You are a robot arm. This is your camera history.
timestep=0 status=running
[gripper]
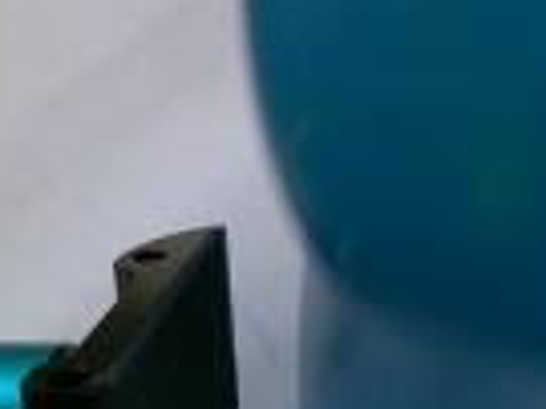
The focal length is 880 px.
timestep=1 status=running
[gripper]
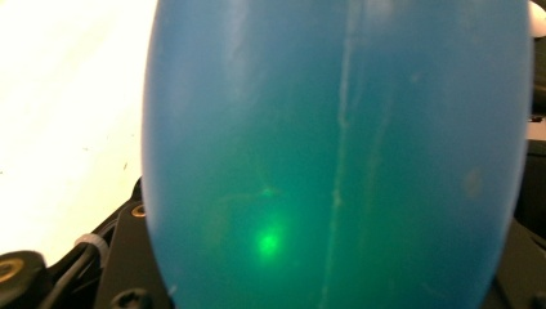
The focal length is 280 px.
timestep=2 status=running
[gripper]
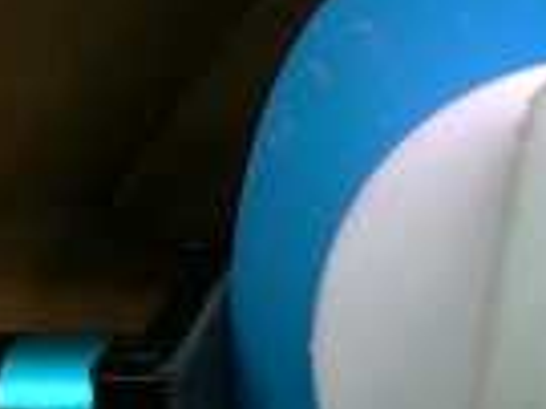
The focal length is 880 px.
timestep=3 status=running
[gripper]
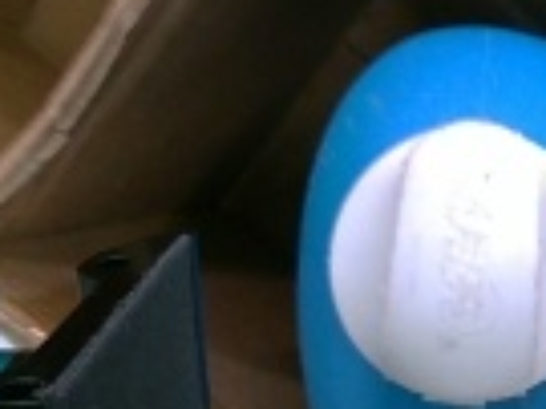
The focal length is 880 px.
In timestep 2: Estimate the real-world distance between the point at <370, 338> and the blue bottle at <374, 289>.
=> around 0.4cm
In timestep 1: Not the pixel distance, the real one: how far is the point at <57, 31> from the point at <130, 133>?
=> around 17.7cm
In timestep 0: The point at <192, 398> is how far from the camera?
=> around 9.5cm
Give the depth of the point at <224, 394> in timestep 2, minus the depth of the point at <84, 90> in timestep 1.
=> -16.1cm
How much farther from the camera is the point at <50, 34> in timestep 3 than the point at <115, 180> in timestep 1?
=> 11.1cm
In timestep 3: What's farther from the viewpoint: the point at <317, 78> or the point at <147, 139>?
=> the point at <317, 78>
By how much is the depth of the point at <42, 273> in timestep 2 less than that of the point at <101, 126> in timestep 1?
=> 6.5cm
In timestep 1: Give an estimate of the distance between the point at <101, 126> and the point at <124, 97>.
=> around 3.5cm
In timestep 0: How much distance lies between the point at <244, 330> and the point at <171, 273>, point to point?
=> around 11.6cm
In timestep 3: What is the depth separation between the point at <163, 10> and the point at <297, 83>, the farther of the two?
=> around 12.2cm
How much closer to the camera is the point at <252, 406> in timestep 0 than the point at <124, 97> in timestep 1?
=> 5.1cm
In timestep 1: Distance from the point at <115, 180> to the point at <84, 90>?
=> around 10.7cm
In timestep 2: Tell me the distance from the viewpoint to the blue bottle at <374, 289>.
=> around 6.6cm
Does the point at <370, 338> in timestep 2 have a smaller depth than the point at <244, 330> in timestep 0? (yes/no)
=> yes
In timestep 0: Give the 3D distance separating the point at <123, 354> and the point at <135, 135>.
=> around 17.0cm
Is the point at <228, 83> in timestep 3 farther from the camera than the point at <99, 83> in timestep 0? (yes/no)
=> no
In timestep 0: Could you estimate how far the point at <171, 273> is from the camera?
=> around 9.6cm
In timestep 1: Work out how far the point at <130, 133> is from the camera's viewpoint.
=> around 22.8cm
